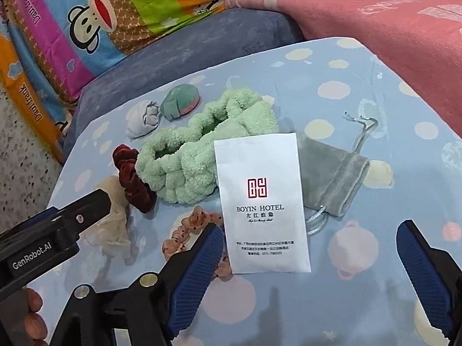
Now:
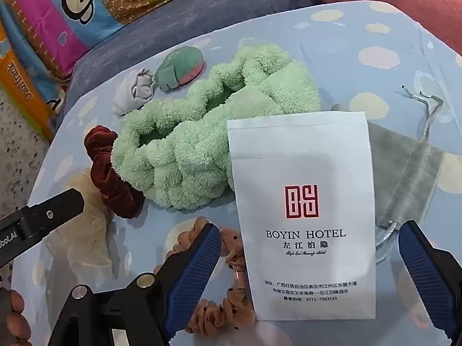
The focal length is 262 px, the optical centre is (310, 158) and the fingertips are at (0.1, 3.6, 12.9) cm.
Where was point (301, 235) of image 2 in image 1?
[257, 208]
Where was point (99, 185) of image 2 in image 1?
[125, 185]
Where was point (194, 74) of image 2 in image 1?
[192, 107]
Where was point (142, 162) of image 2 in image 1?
[158, 169]
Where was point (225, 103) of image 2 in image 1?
[214, 130]
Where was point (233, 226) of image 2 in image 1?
[218, 211]
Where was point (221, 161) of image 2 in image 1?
[211, 167]
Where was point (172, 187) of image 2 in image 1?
[178, 187]
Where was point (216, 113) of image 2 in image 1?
[208, 136]
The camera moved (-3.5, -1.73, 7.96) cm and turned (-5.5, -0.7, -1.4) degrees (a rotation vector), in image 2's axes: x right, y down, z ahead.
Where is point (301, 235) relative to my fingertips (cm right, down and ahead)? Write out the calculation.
Match in image 1: (257, 208)
Lens distortion: small
Without the rotation = (257, 208) rotated by (5.5, 0.7, 1.4) degrees = (260, 181)
Shift in y = 181 - 235 = -54 px
Pixels from centre = 181 - 158 = 23 px
Depth = (focal length * move down - pixels from centre * move ahead) / shift = (262 * (-1.73) - 23 * 7.96) / (-54) = (-453.26 - 183.08) / (-54) = -636.34 / (-54) = 11.8 cm
Right of the camera = (x - centre x) * depth / focal length = (301 - 310) * 11.8 / 262 = -0.4 cm
Down from the camera = (y - centre y) * depth / focal length = (235 - 158) * 11.8 / 262 = 3.5 cm
Offset = (right, down, depth) - fingertips = (-0.4, 3.5, 11.8) - (0.1, 3.6, 12.9) = (-0.5, -0.1, -1.1) cm
If I closed now, would that point be between the fingertips? yes
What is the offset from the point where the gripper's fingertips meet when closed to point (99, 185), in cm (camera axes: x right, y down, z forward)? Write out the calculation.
Match in image 1: (125, 185)
Lens distortion: too large to triangulate
Depth by eye ≈ 14.3 cm
Right of the camera ≈ -15.4 cm
Down from the camera ≈ 1.9 cm
Offset = (right, down, depth) - fingertips = (-15.4, 1.9, 14.3) - (0.1, 3.6, 12.9) = (-15.5, -1.7, 1.4) cm
If I closed now, would that point be between the fingertips? no
